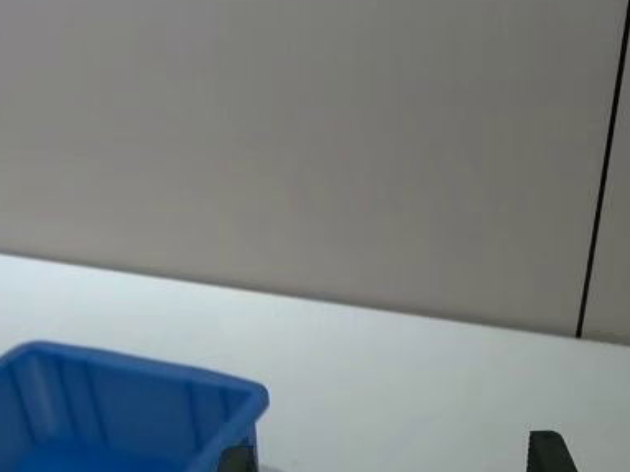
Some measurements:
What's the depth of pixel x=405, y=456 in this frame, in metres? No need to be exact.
0.41 metres

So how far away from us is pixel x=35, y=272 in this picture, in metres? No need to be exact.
0.70 metres

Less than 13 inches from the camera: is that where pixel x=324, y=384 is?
no

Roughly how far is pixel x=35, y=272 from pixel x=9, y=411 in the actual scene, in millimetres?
309 millimetres

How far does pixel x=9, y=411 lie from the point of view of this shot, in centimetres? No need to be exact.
41 centimetres

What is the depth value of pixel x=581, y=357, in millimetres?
495 millimetres

